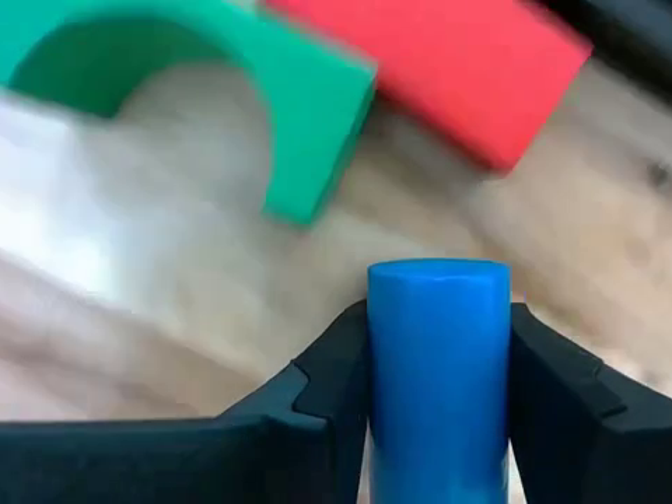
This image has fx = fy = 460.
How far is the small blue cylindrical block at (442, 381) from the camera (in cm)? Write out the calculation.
Real span ≈ 2.4 cm
Edge pixels: (374, 381), (506, 381)
Span in the image = 506 - 374 = 132 px
Depth = focal length · real span / span in the image = 460 · 2.4 / 132 = 8.4 cm
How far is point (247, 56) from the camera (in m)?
0.069
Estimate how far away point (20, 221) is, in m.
0.096
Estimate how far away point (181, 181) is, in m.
0.098
